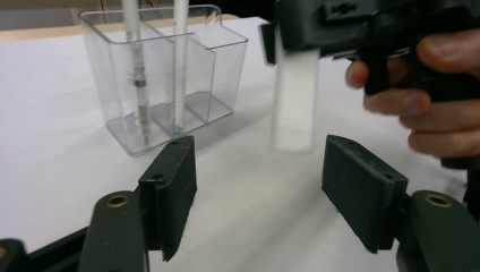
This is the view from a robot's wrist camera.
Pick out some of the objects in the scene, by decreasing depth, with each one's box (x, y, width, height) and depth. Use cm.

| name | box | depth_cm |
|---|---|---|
| white plastic stick | [174, 0, 15, 134] | 20.9 |
| white plastic stick | [122, 0, 29, 146] | 19.3 |
| clear plastic organizer | [79, 6, 169, 149] | 18.8 |
| white plastic stick | [272, 28, 47, 125] | 12.7 |

